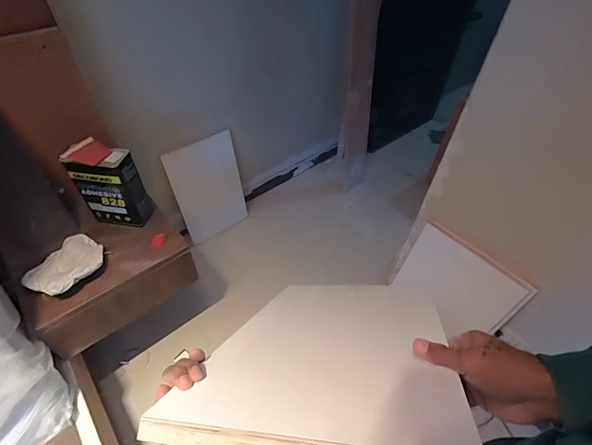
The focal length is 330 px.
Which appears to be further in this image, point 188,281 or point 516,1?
point 188,281

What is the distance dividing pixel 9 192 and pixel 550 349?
1606mm

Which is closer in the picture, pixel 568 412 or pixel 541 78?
pixel 568 412

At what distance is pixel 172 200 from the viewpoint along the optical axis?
153.5cm

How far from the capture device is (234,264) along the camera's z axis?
1782 mm

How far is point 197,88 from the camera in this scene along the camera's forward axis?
120.8cm

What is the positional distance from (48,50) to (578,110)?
1.34m

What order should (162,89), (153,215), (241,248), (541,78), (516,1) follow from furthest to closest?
(241,248) > (162,89) > (153,215) > (541,78) > (516,1)

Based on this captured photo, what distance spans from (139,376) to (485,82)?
1.44m

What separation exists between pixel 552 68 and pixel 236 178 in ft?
4.15

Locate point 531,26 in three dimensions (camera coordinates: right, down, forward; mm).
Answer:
(513, -425, 718)

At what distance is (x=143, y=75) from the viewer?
114.8cm

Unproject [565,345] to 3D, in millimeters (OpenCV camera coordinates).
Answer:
(756, 345, 927)

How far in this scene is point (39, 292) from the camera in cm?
84.9

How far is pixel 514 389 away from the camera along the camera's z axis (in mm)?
333

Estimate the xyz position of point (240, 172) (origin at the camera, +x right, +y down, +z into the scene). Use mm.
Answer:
(-278, -250, 1663)

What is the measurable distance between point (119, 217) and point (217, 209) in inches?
26.24

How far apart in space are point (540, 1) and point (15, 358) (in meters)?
1.34

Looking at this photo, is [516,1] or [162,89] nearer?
[516,1]

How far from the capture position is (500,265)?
0.88m

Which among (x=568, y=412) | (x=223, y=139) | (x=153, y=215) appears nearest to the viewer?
(x=568, y=412)

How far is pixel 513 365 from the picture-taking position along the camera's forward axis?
340mm

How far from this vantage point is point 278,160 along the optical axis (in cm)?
176.3
